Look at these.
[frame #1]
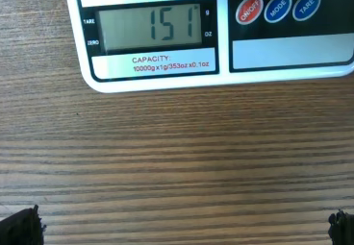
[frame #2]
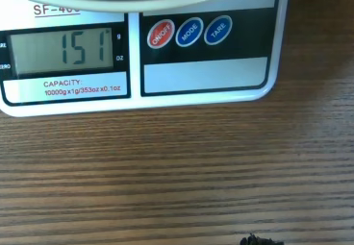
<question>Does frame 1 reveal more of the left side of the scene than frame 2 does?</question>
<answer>yes</answer>
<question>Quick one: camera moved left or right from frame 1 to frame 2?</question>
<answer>right</answer>
